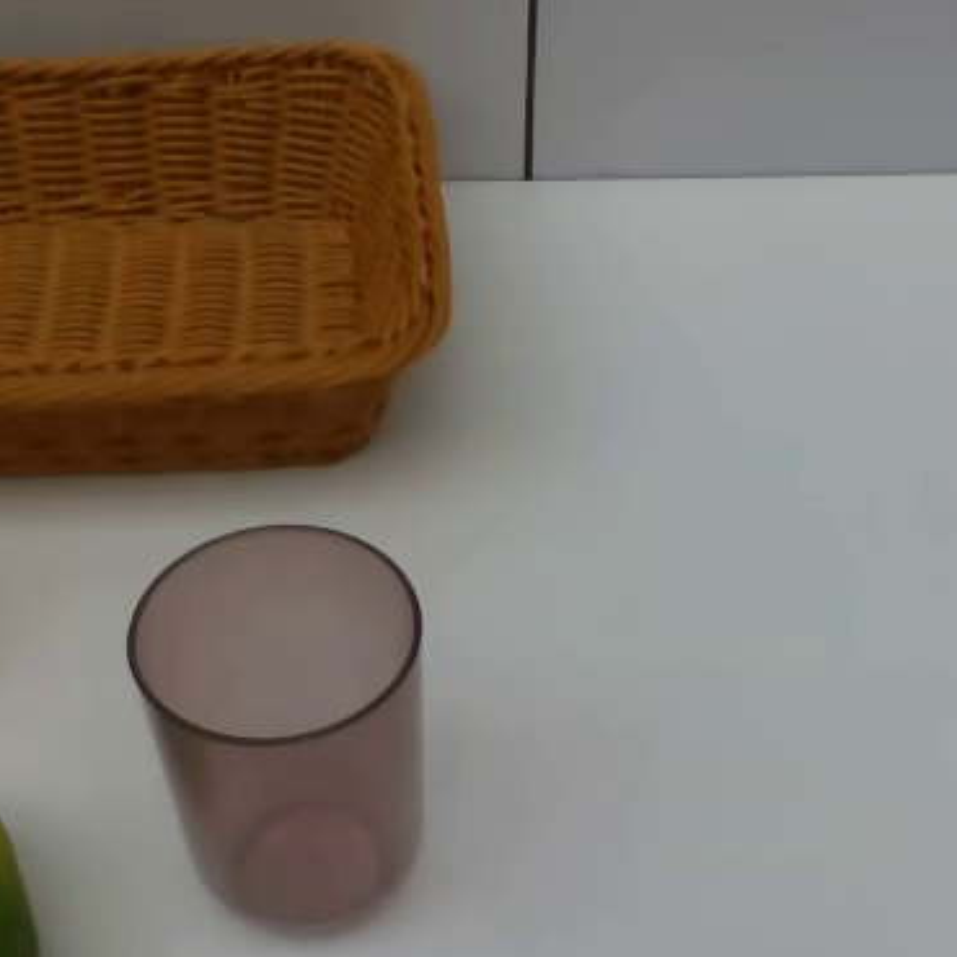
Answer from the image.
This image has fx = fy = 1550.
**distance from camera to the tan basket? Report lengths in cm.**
64.6

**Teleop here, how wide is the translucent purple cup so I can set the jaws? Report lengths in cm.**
6.7

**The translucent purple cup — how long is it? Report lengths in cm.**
10.6

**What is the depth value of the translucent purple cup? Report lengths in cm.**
40.8

